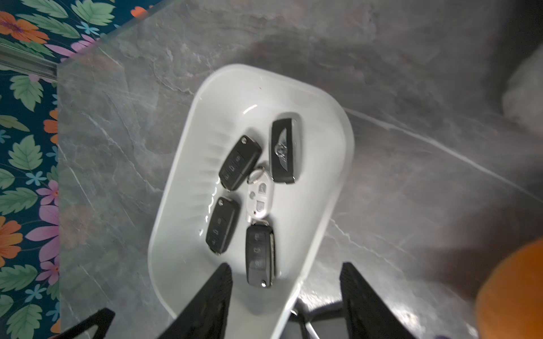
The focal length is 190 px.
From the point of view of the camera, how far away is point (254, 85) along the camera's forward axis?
0.19 meters

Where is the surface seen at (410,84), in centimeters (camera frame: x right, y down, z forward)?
(12.3, -7.0, 17.8)

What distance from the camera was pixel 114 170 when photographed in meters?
0.35

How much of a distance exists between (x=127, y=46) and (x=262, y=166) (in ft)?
1.15

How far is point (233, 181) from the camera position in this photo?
22.6cm

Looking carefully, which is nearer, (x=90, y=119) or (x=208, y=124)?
(x=208, y=124)

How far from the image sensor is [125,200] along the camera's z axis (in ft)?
1.10

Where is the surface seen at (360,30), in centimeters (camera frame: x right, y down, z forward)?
(8.4, -12.9, 19.5)

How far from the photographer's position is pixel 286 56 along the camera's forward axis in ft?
0.74

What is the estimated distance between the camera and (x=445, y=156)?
0.17 metres

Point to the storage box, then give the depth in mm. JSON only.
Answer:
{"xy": [173, 255], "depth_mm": 211}

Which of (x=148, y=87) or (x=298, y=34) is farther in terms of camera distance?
(x=148, y=87)

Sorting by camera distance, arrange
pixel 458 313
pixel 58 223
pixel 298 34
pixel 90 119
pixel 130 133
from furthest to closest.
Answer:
pixel 58 223, pixel 90 119, pixel 130 133, pixel 298 34, pixel 458 313

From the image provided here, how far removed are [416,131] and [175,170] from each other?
0.765ft

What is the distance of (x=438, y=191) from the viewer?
168 millimetres

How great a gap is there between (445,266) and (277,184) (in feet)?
0.56

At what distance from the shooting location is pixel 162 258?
0.673 ft

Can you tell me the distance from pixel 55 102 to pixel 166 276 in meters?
0.54
